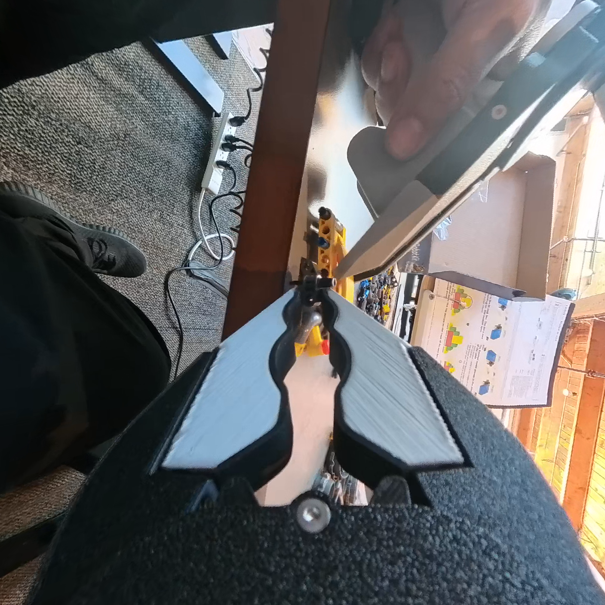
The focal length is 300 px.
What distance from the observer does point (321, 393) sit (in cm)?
24.0

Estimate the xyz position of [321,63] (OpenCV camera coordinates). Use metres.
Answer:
(0.010, -0.117, 0.158)

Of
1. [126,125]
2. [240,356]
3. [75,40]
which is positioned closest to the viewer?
[240,356]

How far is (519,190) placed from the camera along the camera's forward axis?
2.221 feet

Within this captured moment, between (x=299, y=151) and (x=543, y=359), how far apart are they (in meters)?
0.883

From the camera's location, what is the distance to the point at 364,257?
0.525ft

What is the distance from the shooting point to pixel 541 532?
4.9 cm

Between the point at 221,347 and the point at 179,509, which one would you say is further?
the point at 221,347

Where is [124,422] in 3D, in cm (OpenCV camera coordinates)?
(-14.1, 9.7, 24.0)

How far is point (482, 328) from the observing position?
666mm

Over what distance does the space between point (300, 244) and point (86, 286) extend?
16.8cm

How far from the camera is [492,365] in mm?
675

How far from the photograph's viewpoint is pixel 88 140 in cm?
70.8

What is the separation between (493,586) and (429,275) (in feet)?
1.993

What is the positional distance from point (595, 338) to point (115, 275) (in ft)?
20.967

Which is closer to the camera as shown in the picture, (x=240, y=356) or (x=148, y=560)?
(x=148, y=560)

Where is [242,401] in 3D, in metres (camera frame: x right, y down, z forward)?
(-0.015, 0.026, 0.077)

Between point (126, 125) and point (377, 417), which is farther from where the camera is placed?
point (126, 125)

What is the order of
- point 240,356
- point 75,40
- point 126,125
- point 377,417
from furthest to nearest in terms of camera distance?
point 126,125 → point 75,40 → point 240,356 → point 377,417

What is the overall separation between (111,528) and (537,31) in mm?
229

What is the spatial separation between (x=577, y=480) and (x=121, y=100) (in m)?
6.587

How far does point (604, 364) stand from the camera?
4.414 metres

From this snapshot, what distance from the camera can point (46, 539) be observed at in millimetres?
673
